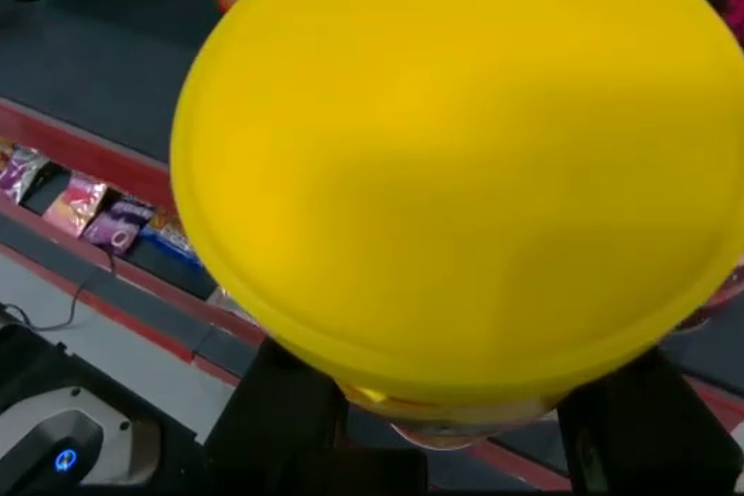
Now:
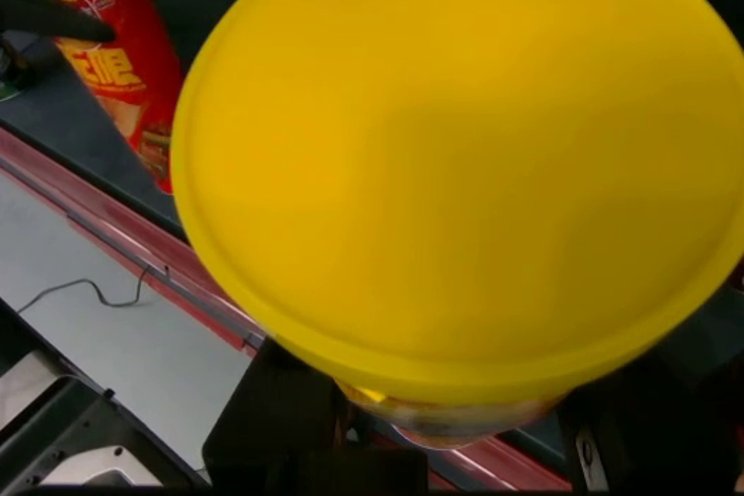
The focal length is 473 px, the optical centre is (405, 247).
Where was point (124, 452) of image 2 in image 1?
[83, 393]
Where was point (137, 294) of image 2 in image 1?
[70, 315]
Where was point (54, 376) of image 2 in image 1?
[0, 324]
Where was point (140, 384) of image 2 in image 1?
hidden
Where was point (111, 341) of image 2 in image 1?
hidden
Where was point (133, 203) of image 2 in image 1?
[99, 136]
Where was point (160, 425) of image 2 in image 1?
hidden
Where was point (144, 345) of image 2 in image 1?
hidden
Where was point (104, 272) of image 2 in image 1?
[32, 294]
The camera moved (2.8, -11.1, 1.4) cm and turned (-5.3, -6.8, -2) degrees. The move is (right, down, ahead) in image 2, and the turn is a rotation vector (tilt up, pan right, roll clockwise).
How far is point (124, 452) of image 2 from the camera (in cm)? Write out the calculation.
Same point in image 1: (83, 393)
Lens distortion: small
Corrected for the turn = (83, 393) rotated by (5.3, 6.8, 2) degrees = (162, 329)
Parallax in y = 329 - 452 = -123 px
Pixels from centre = 329 - 247 = 82 px
Depth = (focal length * move down - pixels from centre * move ahead) / parallax = (473 * (-11.1) - 82 * 1.4) / (-123) = (-5250.3 - 114.8) / (-123) = -5365.1 / (-123) = 43.6 cm
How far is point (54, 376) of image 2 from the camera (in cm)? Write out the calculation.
Same point in image 1: (0, 324)
Lens distortion: small
Corrected for the turn = (0, 324) rotated by (5.3, 6.8, 2) degrees = (90, 263)
Parallax in y = 263 - 376 = -113 px
Pixels from centre = 263 - 247 = 16 px
Depth = (focal length * move down - pixels from centre * move ahead) / parallax = (473 * (-11.1) - 16 * 1.4) / (-113) = (-5250.3 - 22.4) / (-113) = -5272.7 / (-113) = 46.7 cm
